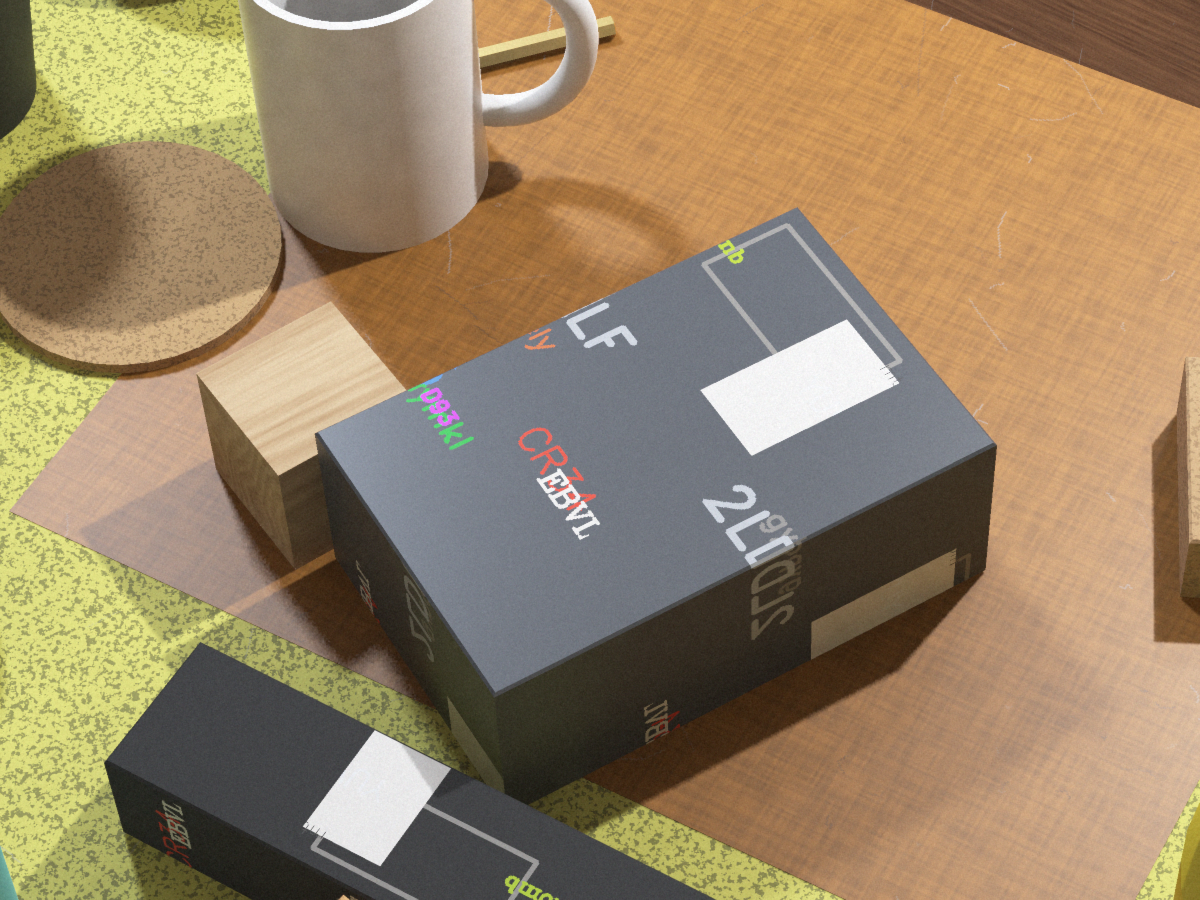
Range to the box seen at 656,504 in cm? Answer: 91.8 cm
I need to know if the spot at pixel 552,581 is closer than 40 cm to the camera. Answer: no
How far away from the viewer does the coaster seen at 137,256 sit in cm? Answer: 105.3 cm
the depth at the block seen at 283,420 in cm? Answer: 95.9 cm
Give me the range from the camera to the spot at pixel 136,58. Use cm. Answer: 111.0 cm
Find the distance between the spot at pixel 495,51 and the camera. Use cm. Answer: 109.7 cm
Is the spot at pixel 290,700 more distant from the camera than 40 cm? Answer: yes
